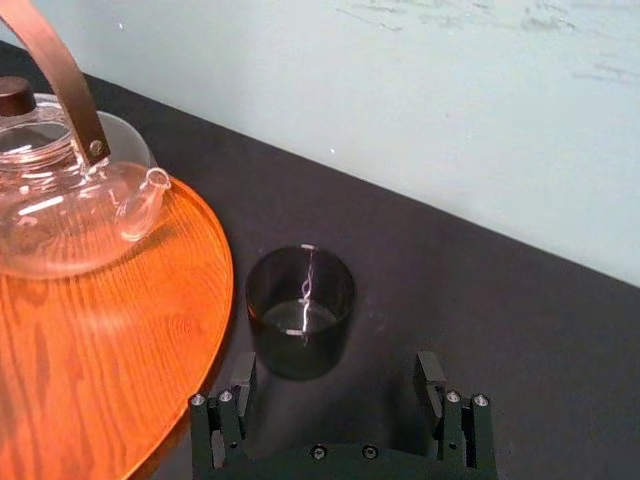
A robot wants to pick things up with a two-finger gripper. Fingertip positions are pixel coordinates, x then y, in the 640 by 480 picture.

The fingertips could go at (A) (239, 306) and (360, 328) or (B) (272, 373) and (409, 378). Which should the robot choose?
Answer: A

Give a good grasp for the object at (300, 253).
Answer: [[231, 311], [367, 316]]

